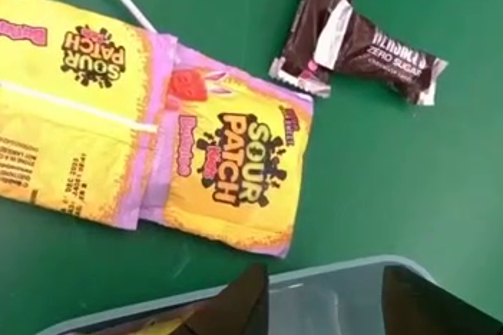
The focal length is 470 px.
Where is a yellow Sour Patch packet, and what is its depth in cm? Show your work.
Position in the image: (30, 130)
Opposite edges: (13, 198), (61, 3)
Span in pixels = √((61 - 13)² + (198 - 3)²) = 201 px
Real span ≈ 7.5 cm
Distance = focal length × real span / span in pixels = 470 × 7.5 / 201 = 17.5 cm
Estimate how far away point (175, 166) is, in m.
0.187
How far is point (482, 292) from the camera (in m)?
0.266
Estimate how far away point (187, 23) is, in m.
0.202
